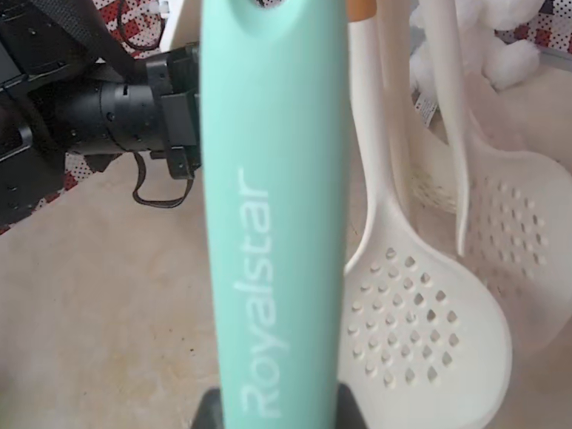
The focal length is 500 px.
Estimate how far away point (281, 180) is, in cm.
7.0
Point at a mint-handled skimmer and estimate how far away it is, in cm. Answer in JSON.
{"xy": [274, 183], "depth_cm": 7.0}
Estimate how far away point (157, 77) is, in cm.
28.1
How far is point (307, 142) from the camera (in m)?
0.069
